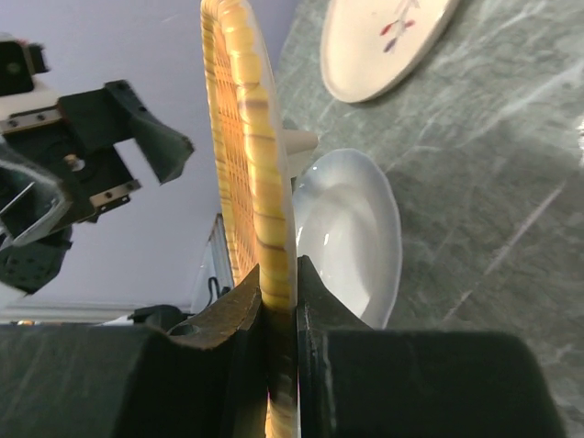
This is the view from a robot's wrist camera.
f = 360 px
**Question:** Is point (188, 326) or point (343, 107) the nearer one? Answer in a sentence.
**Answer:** Of point (188, 326) and point (343, 107), the camera is closer to point (188, 326).

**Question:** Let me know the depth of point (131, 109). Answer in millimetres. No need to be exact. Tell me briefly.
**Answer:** The range from the camera to point (131, 109) is 310 millimeters.

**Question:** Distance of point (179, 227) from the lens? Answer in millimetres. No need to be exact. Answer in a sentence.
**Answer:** The estimated depth of point (179, 227) from the camera is 783 millimeters.

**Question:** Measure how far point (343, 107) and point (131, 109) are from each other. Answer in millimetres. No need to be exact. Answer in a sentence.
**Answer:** Point (131, 109) lies at a distance from point (343, 107) of about 207 millimeters.

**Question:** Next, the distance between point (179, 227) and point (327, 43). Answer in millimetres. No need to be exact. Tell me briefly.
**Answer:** As the crow flies, point (179, 227) to point (327, 43) is 516 millimeters.

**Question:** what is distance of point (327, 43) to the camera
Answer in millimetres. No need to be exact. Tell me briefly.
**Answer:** Point (327, 43) appears at a camera distance of 413 millimeters.

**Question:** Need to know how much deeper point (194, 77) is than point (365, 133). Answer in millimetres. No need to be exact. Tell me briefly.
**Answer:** The range offset of point (194, 77) beyond point (365, 133) is 271 millimeters.

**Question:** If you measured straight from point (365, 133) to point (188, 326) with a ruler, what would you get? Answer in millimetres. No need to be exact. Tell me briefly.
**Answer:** Point (365, 133) and point (188, 326) sit about 297 millimeters from each other.

